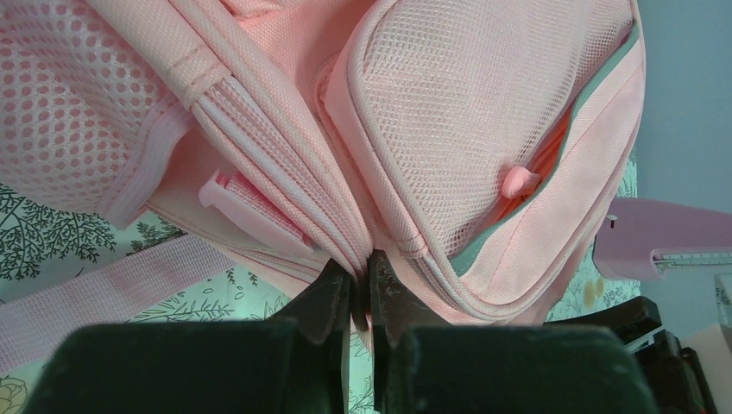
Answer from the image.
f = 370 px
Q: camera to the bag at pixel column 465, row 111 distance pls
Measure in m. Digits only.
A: 0.137
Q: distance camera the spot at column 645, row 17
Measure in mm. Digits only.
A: 676
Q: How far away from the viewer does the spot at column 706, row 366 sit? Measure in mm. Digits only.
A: 206
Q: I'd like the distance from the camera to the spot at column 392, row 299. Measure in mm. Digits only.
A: 91
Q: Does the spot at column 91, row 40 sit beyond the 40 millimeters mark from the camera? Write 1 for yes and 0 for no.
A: 1
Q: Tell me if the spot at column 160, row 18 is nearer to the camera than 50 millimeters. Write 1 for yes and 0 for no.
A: 0
